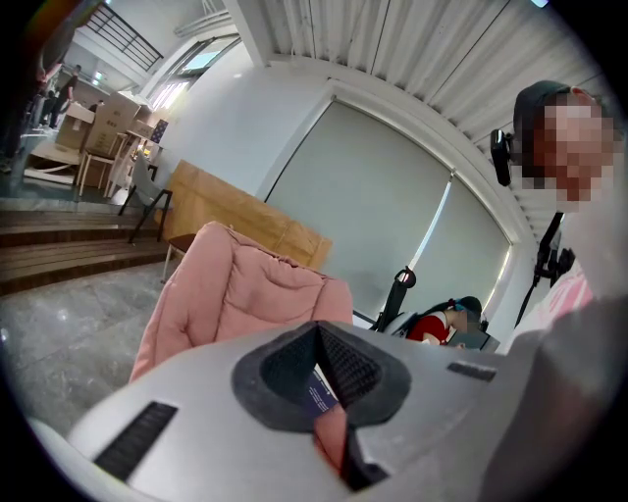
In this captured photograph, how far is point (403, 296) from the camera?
1.139m

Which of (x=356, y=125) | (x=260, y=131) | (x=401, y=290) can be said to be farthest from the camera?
(x=356, y=125)

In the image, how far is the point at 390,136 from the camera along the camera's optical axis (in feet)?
4.464

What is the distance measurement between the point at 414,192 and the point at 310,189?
1134 mm

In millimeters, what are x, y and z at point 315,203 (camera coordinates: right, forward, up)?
(5, 1445, 466)

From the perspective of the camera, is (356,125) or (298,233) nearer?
(298,233)

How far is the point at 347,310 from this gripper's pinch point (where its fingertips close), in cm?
52.5

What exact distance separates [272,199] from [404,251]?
1496mm

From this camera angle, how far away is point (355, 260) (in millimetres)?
1454

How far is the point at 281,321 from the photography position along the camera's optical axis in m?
0.500

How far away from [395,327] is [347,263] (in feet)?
2.424

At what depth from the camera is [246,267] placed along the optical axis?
44.5cm

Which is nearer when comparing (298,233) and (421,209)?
(298,233)

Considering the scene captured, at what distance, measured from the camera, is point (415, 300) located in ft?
4.687

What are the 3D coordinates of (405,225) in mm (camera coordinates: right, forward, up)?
(955, 1406, 261)

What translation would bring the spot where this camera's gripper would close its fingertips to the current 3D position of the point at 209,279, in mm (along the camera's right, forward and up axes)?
(-292, 236, -28)

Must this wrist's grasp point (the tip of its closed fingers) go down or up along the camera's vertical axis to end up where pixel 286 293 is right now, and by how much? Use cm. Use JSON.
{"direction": "down", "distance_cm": 10.3}

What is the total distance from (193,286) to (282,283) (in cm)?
27.4

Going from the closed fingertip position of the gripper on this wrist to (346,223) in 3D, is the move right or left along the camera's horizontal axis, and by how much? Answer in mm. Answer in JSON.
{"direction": "right", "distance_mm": 309}

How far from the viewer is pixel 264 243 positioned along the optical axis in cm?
124.7

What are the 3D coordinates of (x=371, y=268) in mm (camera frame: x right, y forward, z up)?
(576, 1451, -189)

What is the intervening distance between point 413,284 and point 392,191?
37.65 inches

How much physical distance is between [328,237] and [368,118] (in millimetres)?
1545

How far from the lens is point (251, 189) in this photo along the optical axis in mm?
1278

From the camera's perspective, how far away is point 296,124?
1.216m

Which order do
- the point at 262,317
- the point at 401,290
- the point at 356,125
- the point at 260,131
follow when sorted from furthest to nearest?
the point at 356,125, the point at 260,131, the point at 401,290, the point at 262,317
